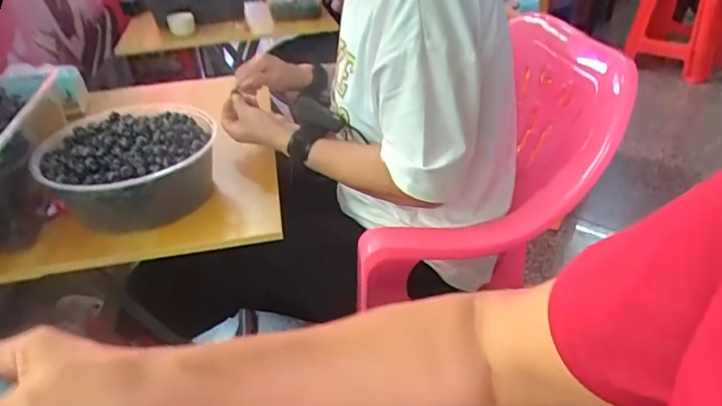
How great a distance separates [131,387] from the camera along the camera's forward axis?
30.0cm

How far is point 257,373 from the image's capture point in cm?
32.4

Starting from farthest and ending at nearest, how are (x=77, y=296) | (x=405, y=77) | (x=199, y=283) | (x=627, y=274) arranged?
(x=77, y=296) > (x=199, y=283) > (x=405, y=77) > (x=627, y=274)

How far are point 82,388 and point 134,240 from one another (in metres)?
0.411

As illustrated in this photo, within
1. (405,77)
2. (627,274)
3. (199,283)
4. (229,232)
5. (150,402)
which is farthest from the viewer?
(199,283)

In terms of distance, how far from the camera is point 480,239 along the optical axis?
2.386 feet

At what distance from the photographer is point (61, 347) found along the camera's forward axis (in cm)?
30.8

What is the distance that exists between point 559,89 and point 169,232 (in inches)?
24.50

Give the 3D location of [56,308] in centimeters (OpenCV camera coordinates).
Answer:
(-64.5, 22.3, 110.7)

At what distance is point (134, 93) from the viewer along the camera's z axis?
1.151m

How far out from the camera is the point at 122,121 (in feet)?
2.510

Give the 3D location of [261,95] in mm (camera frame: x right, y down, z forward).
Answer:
(-171, -185, 900)

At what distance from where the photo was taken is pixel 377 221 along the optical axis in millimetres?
822

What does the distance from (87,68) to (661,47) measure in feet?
6.947

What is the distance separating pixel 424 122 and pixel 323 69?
405 millimetres

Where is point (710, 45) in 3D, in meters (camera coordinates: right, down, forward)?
(1.410, -0.636, 2.113)

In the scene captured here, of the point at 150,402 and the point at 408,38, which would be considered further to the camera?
the point at 408,38

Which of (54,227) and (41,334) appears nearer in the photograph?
(41,334)

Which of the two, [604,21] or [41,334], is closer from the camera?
[41,334]

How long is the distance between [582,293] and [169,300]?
770 mm

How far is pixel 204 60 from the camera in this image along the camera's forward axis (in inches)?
101.67

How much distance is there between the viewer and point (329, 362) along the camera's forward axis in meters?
0.345

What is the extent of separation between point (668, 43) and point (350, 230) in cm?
186.4
